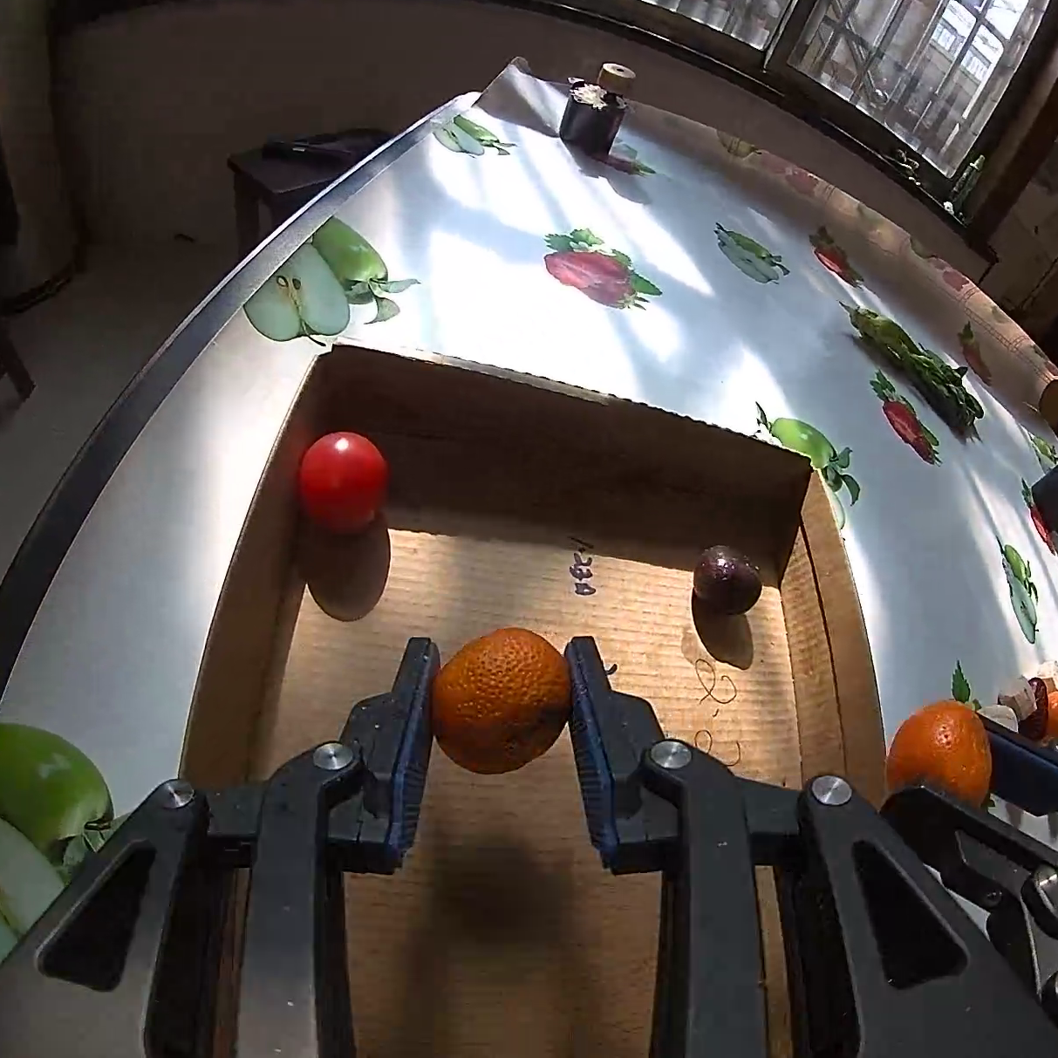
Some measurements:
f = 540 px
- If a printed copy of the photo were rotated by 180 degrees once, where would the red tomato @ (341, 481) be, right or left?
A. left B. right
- B
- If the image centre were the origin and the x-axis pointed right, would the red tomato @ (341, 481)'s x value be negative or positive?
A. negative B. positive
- A
